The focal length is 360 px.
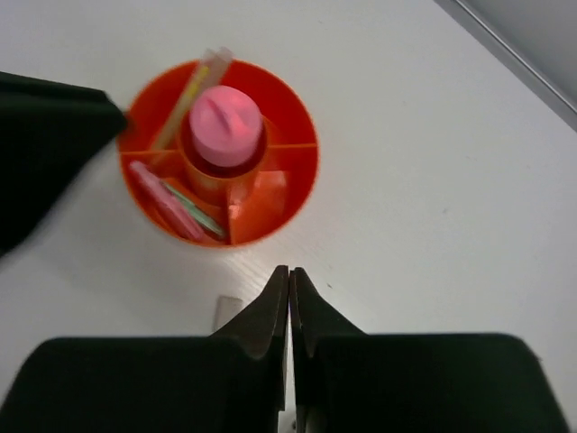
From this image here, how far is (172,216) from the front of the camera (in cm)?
27.5

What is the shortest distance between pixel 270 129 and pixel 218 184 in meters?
0.100

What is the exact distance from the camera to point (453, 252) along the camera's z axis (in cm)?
39.7

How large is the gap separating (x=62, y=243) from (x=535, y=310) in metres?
0.505

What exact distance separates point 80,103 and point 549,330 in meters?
0.498

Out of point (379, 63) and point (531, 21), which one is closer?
point (379, 63)

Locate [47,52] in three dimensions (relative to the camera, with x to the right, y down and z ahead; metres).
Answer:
(-0.239, -0.162, 0.339)

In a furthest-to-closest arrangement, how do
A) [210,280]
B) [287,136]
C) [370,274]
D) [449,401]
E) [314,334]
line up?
[370,274] → [210,280] → [287,136] → [314,334] → [449,401]

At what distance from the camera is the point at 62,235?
0.318m

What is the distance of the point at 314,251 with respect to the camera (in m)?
0.364

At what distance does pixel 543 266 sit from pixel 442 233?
138 millimetres

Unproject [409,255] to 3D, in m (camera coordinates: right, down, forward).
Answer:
(0.124, 0.038, 0.385)

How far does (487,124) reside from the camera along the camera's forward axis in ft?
1.413

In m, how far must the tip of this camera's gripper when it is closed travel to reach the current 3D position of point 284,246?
0.209

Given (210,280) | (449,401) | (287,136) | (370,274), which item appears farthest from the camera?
(370,274)

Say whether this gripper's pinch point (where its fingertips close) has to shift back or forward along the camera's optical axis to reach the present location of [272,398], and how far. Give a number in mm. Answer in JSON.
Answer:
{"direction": "back", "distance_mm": 94}

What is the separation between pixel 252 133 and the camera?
21.2 cm

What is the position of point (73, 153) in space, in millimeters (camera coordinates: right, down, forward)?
(-96, -29, 152)

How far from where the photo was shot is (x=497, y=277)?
0.403 meters

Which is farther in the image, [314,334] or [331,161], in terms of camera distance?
[331,161]

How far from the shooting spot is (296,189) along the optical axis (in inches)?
12.03

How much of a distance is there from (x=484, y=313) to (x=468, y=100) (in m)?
0.253

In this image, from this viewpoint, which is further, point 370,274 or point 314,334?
point 370,274

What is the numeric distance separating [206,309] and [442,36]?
1.387 feet

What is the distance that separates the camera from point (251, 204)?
33.0 cm

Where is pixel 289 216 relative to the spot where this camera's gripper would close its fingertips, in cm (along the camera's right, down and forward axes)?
(-0.1, -2.5, 12.3)

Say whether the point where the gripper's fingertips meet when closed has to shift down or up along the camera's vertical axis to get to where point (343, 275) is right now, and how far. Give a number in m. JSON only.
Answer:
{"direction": "down", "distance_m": 0.035}
